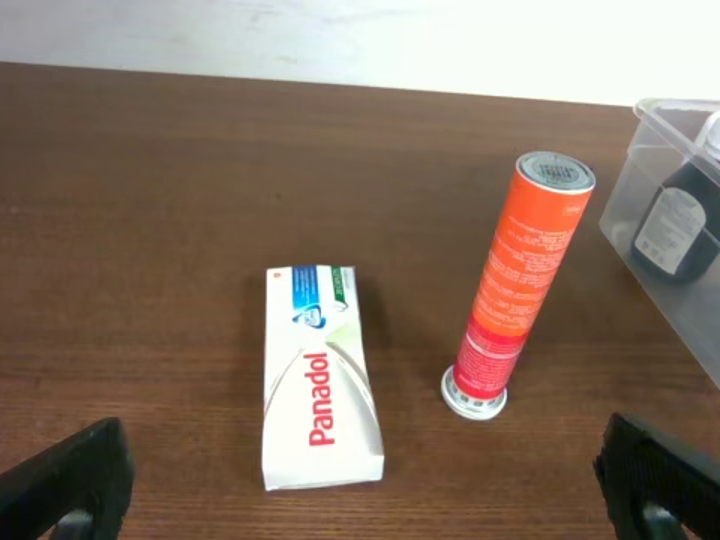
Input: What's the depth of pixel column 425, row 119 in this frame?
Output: 51.3 centimeters
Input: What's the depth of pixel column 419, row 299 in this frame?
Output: 31.3 centimeters
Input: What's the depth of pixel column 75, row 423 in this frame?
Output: 23.3 centimeters
